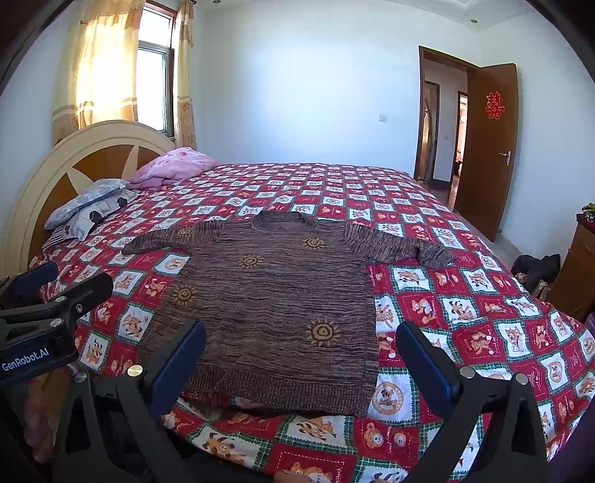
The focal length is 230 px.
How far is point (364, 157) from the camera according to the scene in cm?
233.1

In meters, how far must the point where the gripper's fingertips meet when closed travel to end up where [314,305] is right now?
0.271

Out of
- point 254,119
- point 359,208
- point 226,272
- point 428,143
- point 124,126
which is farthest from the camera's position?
point 428,143

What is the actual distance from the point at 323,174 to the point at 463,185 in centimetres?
237.8

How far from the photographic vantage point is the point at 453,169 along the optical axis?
11.342 feet

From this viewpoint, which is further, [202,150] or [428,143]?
[428,143]

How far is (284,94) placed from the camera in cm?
203.4

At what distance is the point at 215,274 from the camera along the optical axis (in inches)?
18.29

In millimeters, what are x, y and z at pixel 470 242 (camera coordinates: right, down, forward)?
(545, -42, 579)

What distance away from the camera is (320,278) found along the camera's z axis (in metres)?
0.449

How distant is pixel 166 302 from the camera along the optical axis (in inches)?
15.39

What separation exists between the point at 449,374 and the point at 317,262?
42.6 centimetres

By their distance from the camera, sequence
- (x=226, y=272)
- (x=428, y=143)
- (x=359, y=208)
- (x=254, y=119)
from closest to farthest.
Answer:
(x=226, y=272) < (x=359, y=208) < (x=254, y=119) < (x=428, y=143)

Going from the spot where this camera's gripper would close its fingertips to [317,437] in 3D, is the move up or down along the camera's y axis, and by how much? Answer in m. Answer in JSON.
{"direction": "down", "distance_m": 0.187}

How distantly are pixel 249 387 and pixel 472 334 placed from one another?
0.381 m

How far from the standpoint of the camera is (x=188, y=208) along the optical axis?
2.719 ft

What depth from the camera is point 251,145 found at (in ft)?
7.700

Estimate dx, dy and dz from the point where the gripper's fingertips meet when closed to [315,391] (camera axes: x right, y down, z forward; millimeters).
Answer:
(20, 148, 142)

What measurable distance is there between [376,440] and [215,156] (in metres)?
2.866

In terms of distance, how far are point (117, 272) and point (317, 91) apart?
2.479m

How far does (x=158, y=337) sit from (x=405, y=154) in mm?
2752

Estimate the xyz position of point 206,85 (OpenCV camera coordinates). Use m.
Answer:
(-1.090, -1.993, 1.959)

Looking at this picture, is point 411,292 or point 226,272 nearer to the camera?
point 411,292

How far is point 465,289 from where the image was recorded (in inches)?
15.83

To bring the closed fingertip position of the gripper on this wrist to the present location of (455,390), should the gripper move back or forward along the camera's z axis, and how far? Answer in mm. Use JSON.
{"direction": "back", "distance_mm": 72}

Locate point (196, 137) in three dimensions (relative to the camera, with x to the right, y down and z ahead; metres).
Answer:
(-1.178, -1.359, 2.177)

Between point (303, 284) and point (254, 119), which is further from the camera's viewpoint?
point (254, 119)
